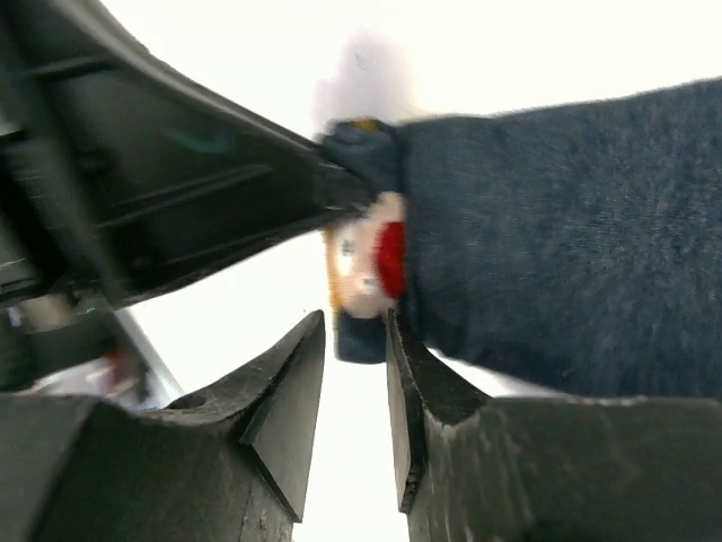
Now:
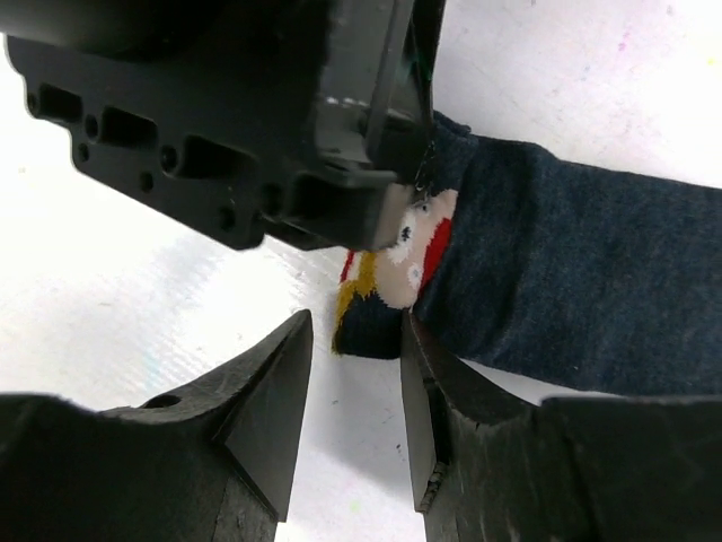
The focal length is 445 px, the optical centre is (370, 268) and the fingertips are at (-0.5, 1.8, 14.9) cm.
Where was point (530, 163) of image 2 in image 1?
[446, 140]
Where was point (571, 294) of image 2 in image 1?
[538, 282]
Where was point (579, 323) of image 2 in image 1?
[559, 317]
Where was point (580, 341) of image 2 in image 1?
[564, 339]
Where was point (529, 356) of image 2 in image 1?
[510, 356]
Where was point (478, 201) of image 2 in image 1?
[416, 195]
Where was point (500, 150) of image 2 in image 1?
[421, 134]
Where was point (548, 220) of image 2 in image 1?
[476, 202]
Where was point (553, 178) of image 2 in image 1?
[478, 149]
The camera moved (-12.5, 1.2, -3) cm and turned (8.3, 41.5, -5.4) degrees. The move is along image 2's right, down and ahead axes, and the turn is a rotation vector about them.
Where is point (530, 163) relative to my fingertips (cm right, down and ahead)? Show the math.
Match in image 1: (446, 140)
Lens distortion: small
Corrected for the turn = (446, 140) rotated by (-8.3, -41.5, 5.4) degrees = (108, 188)
Disparity in x = 108 - 530 = -422 px
Pixels from centre = 108 - 370 = -262 px
Depth = (focal length * move right - pixels from centre * move ahead) / disparity = (445 * (-12.5) - (-262) * (-3)) / (-422) = (-5562.5 - 786) / (-422) = -6348.5 / (-422) = 15.0 cm
Right of the camera = (x - centre x) * depth / focal length = (530 - 370) * 15.0 / 445 = 5.4 cm
Down from the camera = (y - centre y) * depth / focal length = (163 - 268) * 15.0 / 445 = -3.5 cm
From the fingertips = (right, down, depth) - fingertips = (5.4, -3.5, 15.0) - (-0.5, 1.8, 14.9) = (5.9, -5.3, 0.1) cm
Would the fingertips close on that exact spot? no
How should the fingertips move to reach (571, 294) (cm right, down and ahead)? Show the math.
Match in image 1: (538, 282)
Lens distortion: small
Corrected for the turn = (538, 282) rotated by (-8.3, -41.5, 5.4) degrees = (195, 350)
Disparity in x = 195 - 571 = -376 px
Pixels from centre = 195 - 370 = -175 px
Depth = (focal length * move right - pixels from centre * move ahead) / disparity = (445 * (-12.5) - (-175) * (-3)) / (-376) = (-5562.5 - 525) / (-376) = -6087.5 / (-376) = 16.2 cm
Right of the camera = (x - centre x) * depth / focal length = (571 - 370) * 16.2 / 445 = 7.3 cm
Down from the camera = (y - centre y) * depth / focal length = (294 - 268) * 16.2 / 445 = 0.9 cm
From the fingertips = (right, down, depth) - fingertips = (7.3, 0.9, 16.2) - (-0.5, 1.8, 14.9) = (7.8, -0.9, 1.3) cm
Would the fingertips close on that exact spot? no
